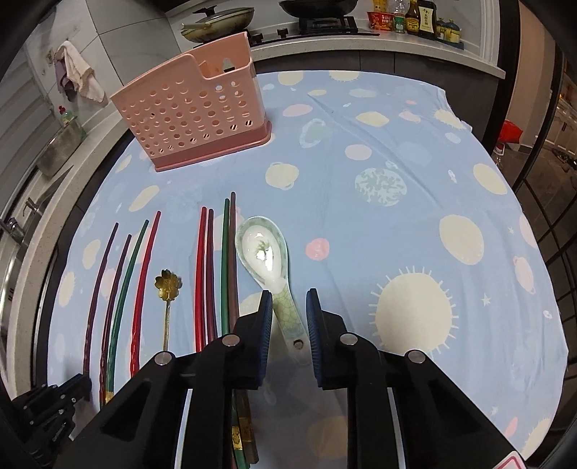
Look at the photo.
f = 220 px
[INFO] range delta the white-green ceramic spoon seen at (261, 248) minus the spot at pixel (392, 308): 1.1 in.
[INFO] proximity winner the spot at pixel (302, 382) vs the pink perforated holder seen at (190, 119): The spot at pixel (302, 382).
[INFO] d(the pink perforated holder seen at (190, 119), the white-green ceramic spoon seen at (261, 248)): 7.4 in.
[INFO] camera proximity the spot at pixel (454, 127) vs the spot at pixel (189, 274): The spot at pixel (189, 274).
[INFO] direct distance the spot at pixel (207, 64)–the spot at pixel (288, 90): 7.5 in.
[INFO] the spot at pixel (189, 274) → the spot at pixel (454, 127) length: 15.5 in.
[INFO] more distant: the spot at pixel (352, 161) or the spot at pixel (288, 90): The spot at pixel (288, 90).
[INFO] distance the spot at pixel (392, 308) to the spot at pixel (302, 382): 3.1 in.
